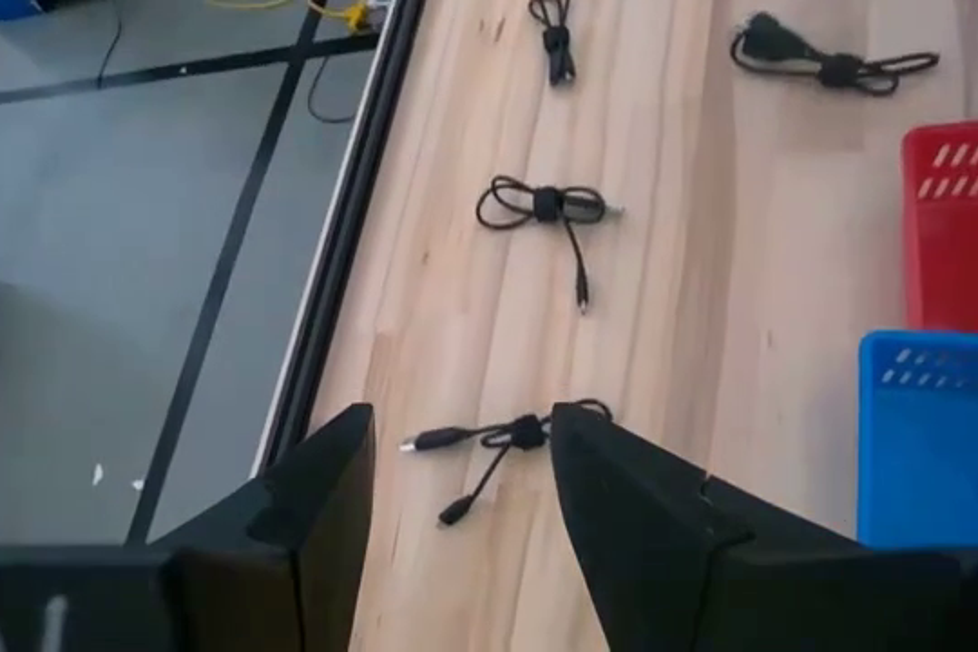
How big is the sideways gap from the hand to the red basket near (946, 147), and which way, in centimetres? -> 25.4cm right.
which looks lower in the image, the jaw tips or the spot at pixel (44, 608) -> The spot at pixel (44, 608).
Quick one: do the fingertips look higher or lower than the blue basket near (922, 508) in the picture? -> Higher.
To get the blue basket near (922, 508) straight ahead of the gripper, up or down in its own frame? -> Down.
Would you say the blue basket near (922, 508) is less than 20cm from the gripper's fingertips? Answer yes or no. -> No.
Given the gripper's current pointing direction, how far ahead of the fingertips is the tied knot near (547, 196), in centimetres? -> 31.9cm.
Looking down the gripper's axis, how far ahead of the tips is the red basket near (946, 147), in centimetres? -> 20.7cm.
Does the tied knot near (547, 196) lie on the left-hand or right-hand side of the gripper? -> Right.
